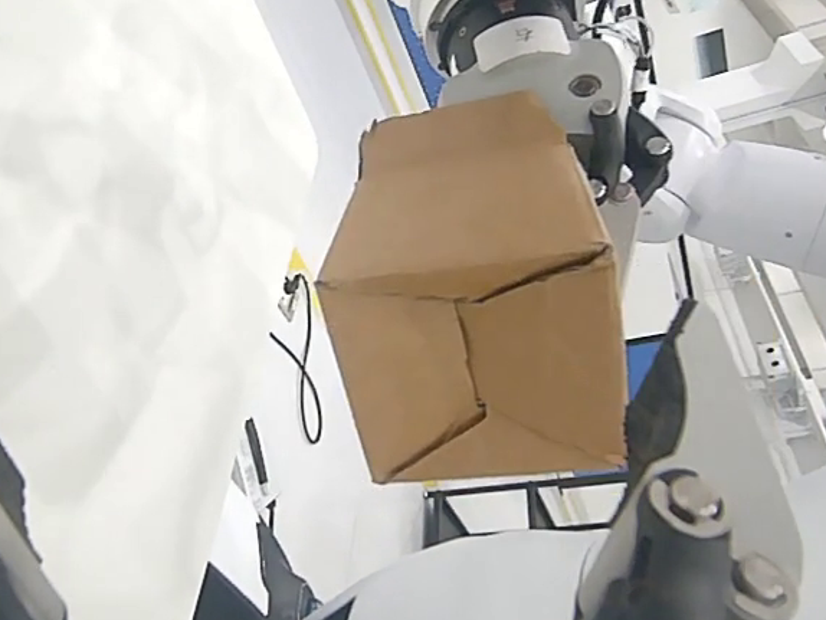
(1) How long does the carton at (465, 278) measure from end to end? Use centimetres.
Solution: 14.0 centimetres
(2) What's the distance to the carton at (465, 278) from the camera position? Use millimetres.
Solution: 194 millimetres
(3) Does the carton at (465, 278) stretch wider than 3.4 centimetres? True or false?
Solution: True
